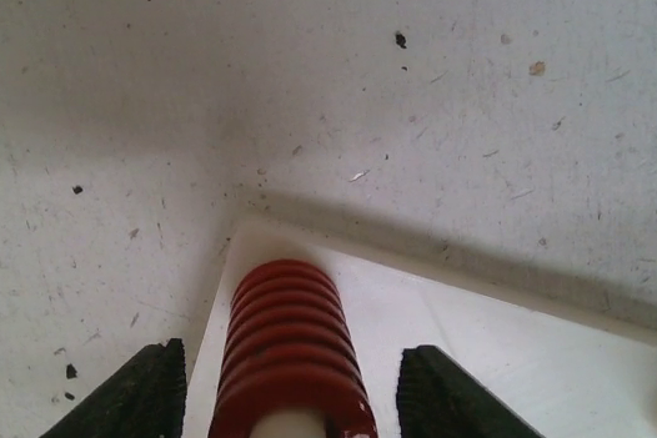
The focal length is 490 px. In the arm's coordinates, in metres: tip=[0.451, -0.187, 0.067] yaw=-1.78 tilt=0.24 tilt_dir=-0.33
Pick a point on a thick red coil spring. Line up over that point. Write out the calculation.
Thick red coil spring: pixel (290, 355)
Going straight down, the gripper lands at: (297, 373)
Offset right in the image ≈ -0.001 m
Offset up in the image ≈ 0.009 m
Image right, in the arm's axes = (cos(yaw), sin(yaw)) = (cos(-1.78), sin(-1.78)) = (-0.208, -0.978)
Image up, in the arm's axes = (-sin(yaw), cos(yaw)) = (0.978, -0.208)
Move = offset right · image right + offset up · image up = -0.001 · (-0.208, -0.978) + 0.009 · (0.978, -0.208) = (0.009, -0.001) m
Target = tip + move = (0.451, -0.187) + (0.009, -0.001) = (0.460, -0.188) m
Length of the move = √(0.009² + (-0.001)²) = 0.009 m
Already lined up (within 0.02 m)? 0.009 < 0.02, so yes
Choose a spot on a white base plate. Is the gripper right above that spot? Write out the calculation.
White base plate: pixel (598, 383)
Going straight down, the gripper lands at: (297, 373)
Offset right in the image ≈ 0.090 m
Offset up in the image ≈ -0.030 m
Image right, in the arm's axes = (cos(yaw), sin(yaw)) = (cos(-1.78), sin(-1.78)) = (-0.208, -0.978)
Image up, in the arm's axes = (-sin(yaw), cos(yaw)) = (0.978, -0.208)
Move = offset right · image right + offset up · image up = 0.090 · (-0.208, -0.978) + (-0.030) · (0.978, -0.208) = (-0.048, -0.082) m
Target = tip + move = (0.451, -0.187) + (-0.048, -0.082) = (0.403, -0.269) m
Length of the move = √((-0.048)² + (-0.082)²) = 0.095 m
Lined up (within 0.02 m)? 0.095 ≥ 0.02, so no
